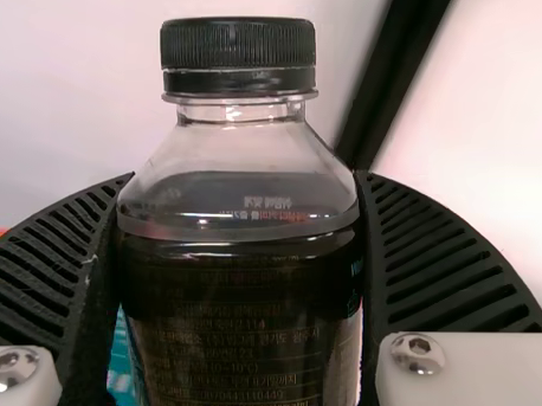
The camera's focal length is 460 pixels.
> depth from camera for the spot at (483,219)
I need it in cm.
roughly 41.9 cm
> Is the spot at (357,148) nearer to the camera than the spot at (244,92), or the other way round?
the spot at (244,92)
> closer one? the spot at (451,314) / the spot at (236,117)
the spot at (451,314)
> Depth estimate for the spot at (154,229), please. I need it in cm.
roughly 9.8 cm
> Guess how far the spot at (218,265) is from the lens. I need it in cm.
roughly 9.2 cm
